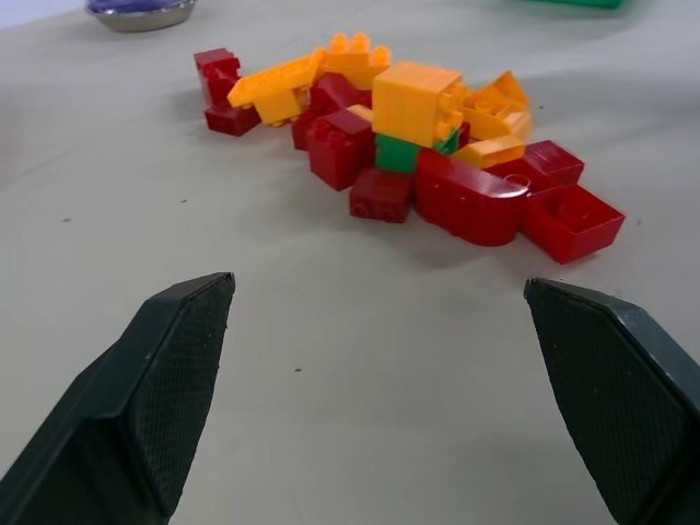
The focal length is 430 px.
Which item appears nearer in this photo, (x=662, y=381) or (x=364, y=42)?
(x=662, y=381)

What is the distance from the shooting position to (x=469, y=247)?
0.23 metres

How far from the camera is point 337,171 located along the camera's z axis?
25.6cm

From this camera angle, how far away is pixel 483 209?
211 millimetres

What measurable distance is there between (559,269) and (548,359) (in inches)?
5.34

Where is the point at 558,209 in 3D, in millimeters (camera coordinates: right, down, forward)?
(106, -28, 219)

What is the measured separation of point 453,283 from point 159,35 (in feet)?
1.71

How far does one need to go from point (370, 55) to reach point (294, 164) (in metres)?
0.10

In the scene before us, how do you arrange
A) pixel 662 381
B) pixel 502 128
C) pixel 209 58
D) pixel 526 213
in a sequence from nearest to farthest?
1. pixel 662 381
2. pixel 526 213
3. pixel 502 128
4. pixel 209 58

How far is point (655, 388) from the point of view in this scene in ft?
0.20

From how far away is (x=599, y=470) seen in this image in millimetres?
69

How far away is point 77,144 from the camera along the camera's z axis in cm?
33.3

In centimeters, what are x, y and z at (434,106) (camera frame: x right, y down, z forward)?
(4.4, -8.2, 22.2)

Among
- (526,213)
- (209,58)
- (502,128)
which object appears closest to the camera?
(526,213)

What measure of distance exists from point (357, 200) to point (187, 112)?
0.21 meters

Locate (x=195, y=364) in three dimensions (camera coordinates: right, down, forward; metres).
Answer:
(-0.028, 0.018, 0.077)

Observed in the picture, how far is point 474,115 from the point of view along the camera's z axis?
0.28 m

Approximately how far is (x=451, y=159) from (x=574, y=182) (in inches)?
2.80

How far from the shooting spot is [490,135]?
274 mm

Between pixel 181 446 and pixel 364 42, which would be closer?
pixel 181 446

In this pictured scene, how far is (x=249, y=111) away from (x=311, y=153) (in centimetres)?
8.6

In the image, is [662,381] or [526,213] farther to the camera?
[526,213]

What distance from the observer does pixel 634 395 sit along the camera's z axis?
6.6 cm
